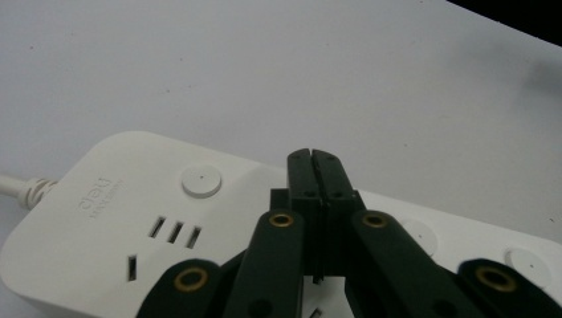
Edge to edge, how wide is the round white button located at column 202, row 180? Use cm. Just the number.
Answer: 1.4
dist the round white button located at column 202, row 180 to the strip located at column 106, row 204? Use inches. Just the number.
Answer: 1.3
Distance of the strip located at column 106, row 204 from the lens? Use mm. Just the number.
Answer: 96
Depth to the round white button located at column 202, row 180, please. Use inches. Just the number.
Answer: 4.2
